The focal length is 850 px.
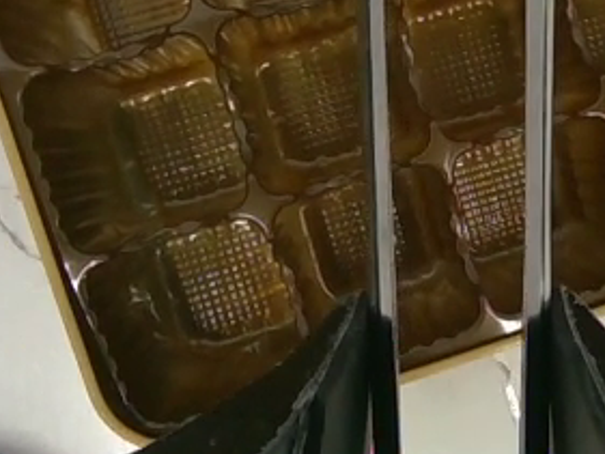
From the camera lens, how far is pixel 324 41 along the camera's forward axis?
0.768ft

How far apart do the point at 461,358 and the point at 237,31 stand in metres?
0.09

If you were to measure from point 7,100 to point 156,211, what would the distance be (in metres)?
0.05

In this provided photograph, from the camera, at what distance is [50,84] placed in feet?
0.65

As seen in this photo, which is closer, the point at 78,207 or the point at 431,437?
the point at 78,207

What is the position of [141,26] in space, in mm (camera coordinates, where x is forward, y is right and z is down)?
(236, -42, -54)

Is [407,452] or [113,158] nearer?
[113,158]

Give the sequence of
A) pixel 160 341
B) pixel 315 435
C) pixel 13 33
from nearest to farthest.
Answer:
pixel 315 435 < pixel 13 33 < pixel 160 341

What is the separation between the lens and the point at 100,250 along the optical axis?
0.20m

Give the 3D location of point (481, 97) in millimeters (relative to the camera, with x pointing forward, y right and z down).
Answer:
(234, 50, -37)

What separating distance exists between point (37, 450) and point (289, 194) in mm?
101

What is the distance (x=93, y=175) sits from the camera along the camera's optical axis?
0.710ft

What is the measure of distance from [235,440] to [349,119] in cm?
15.8

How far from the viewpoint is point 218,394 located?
0.711 feet

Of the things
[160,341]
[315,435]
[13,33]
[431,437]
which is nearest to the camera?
[315,435]

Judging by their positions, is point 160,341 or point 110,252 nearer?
point 110,252

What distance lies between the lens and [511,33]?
233 millimetres

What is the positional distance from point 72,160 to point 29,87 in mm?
20

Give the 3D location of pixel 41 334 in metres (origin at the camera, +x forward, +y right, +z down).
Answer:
(0.252, -0.071, 0.030)

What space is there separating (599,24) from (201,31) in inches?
4.32

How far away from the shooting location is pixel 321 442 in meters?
0.09

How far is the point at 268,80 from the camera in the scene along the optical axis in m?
0.23

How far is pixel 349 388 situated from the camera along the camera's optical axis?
4.29 inches
